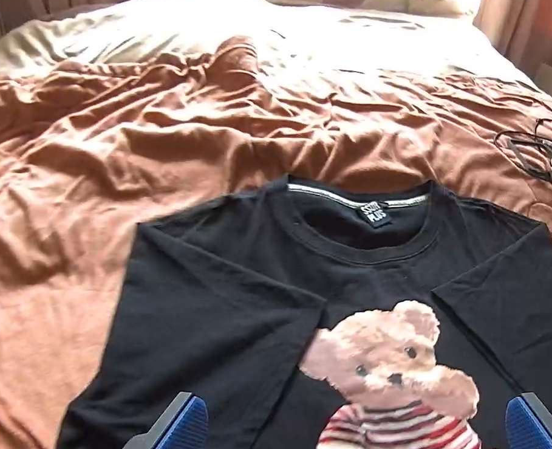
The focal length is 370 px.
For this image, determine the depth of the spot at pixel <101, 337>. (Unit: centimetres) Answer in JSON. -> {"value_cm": 31.4}
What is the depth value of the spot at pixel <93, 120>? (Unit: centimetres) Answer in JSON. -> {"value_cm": 55.4}
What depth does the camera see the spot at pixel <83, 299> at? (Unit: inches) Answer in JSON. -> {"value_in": 13.6}
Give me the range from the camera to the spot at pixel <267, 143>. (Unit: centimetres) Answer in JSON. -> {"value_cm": 44.9}
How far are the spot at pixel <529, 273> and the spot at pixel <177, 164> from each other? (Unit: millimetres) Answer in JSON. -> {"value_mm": 440}
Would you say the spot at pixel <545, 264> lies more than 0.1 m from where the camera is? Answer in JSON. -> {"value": true}
